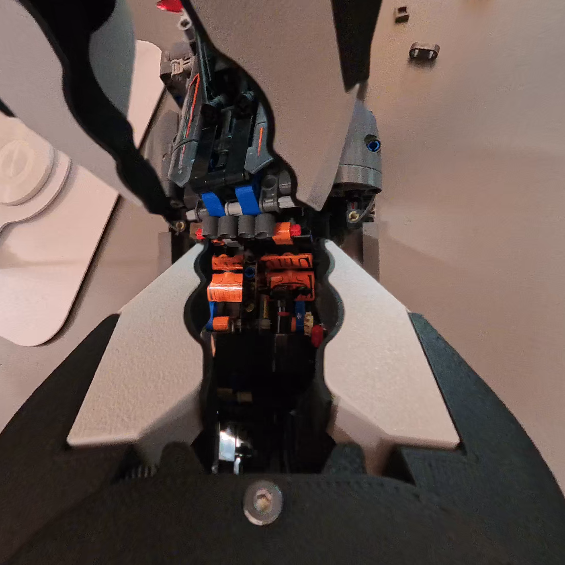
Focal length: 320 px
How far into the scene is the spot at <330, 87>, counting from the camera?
Its depth is about 2.9 in.
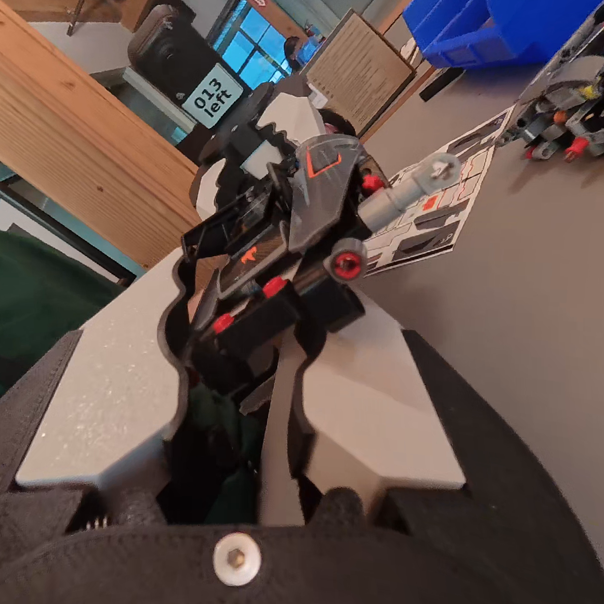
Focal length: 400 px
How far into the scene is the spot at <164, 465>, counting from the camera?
Its depth is about 2.8 in.
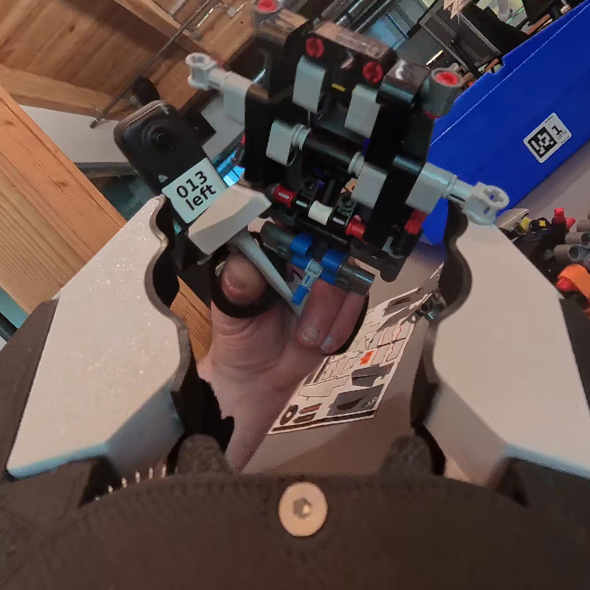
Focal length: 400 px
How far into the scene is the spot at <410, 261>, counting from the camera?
Its depth is about 19.1 in.
